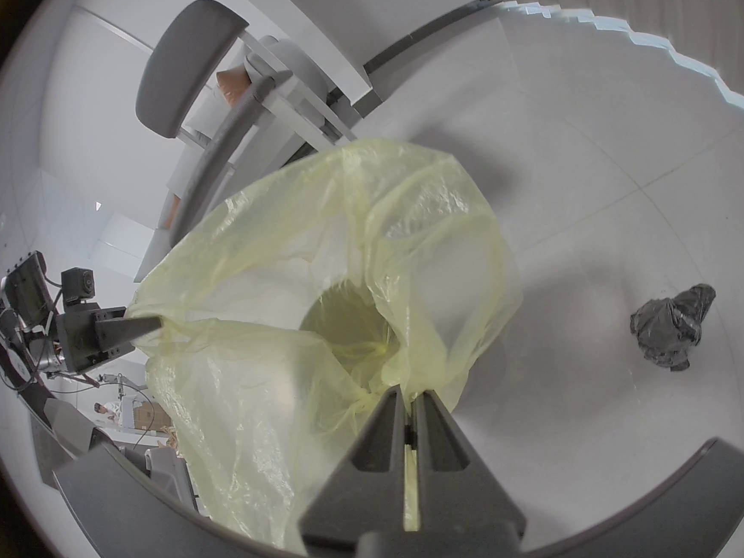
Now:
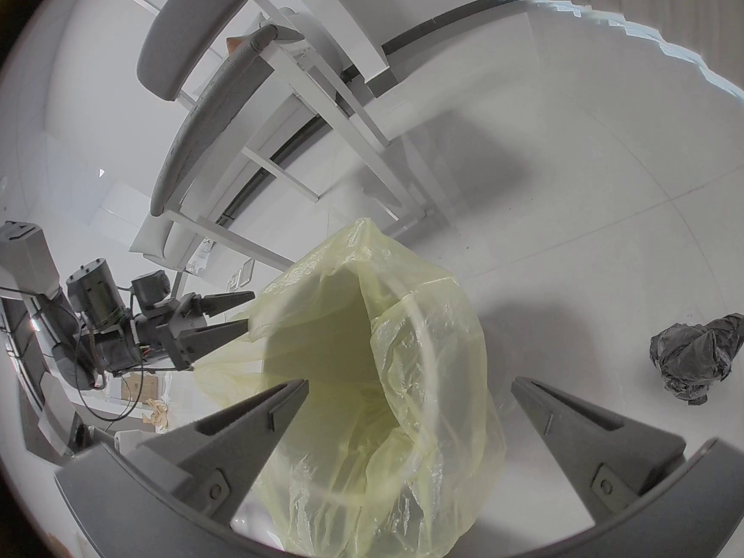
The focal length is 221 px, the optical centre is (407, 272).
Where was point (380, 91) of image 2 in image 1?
[366, 111]
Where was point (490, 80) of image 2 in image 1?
[467, 92]
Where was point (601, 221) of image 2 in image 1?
[575, 216]
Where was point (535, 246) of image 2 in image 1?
[517, 245]
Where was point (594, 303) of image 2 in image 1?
[574, 290]
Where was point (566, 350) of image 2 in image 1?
[552, 334]
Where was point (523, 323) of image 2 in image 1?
[512, 314]
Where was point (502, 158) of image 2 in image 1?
[482, 167]
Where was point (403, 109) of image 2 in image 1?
[389, 127]
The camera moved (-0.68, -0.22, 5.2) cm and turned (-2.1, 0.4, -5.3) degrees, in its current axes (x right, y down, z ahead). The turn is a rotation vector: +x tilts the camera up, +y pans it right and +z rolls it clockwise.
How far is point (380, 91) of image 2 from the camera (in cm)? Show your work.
Match in image 1: (366, 111)
Lens distortion: too large to triangulate
Depth by eye ≈ 87.1 cm
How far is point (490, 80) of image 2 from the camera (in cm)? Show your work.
Match in image 1: (467, 92)
Lens distortion: too large to triangulate
Depth by eye ≈ 56.1 cm
